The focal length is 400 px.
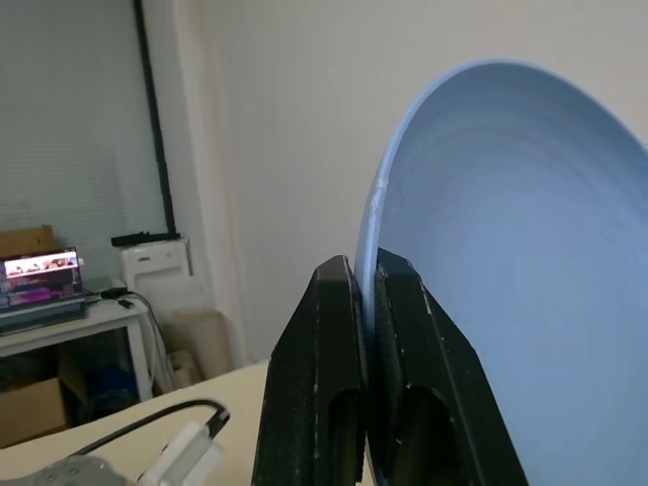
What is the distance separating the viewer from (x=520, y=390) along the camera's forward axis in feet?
0.43

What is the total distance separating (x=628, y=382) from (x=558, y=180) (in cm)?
8.1

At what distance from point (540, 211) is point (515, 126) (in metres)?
0.04

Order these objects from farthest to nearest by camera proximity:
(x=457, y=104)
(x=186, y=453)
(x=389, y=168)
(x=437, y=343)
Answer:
(x=186, y=453) → (x=457, y=104) → (x=389, y=168) → (x=437, y=343)

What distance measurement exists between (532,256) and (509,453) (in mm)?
111

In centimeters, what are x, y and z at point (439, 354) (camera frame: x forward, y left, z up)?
(6.4, -1.9, -1.8)

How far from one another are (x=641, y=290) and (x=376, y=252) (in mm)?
146

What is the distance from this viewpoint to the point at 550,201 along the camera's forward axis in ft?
0.52

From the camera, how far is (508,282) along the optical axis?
0.14 metres

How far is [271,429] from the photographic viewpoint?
5.7 cm

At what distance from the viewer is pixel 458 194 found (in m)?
0.14

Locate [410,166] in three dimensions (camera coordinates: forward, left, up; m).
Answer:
(0.123, -0.028, 0.024)

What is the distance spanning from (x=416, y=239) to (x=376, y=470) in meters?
0.07

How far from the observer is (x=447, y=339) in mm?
66

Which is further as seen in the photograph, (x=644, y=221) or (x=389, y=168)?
(x=644, y=221)

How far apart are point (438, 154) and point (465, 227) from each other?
2.7cm

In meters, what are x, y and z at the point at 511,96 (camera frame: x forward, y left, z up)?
(0.143, -0.070, 0.053)

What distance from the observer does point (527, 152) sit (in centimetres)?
15.4

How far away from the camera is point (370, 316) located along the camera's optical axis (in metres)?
0.08

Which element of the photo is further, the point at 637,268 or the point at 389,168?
the point at 637,268

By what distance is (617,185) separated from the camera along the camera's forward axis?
6.70 inches

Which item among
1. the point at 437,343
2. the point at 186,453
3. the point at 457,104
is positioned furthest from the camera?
the point at 186,453
